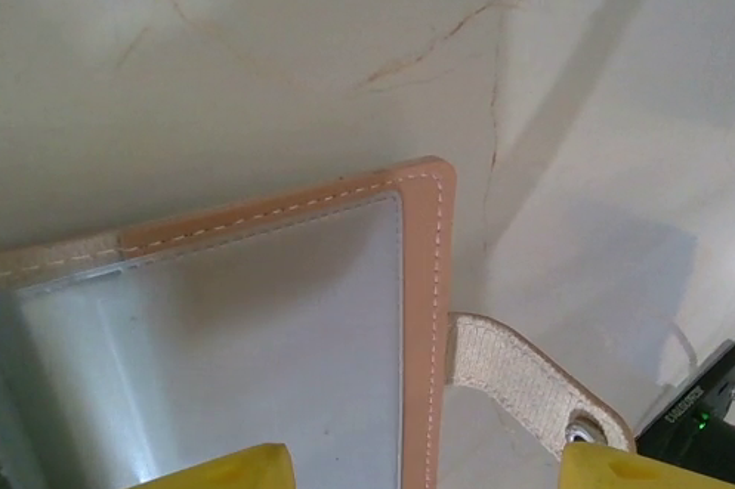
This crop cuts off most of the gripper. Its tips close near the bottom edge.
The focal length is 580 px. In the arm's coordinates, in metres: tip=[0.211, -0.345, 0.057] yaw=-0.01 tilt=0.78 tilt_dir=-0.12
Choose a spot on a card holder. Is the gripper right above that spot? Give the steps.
Card holder: pixel (238, 333)
Going straight down, the gripper lands at: (317, 384)
Offset right in the picture ~ -0.013 m
Offset up in the picture ~ 0.019 m
Picture right, in the arm's axes = (cos(yaw), sin(yaw)) = (cos(-0.01), sin(-0.01)) = (1.000, -0.010)
Picture up, in the arm's axes = (-sin(yaw), cos(yaw)) = (0.010, 1.000)
Move = offset right * picture right + offset up * picture up = -0.013 * (1.000, -0.010) + 0.019 * (0.010, 1.000) = (-0.013, 0.019) m
Goal = tip + move = (0.211, -0.345) + (-0.013, 0.019) = (0.198, -0.326) m
Distance to move = sqrt((-0.013)**2 + 0.019**2) = 0.023 m
Lined up (within 0.02 m)? 0.023 >= 0.02, so no
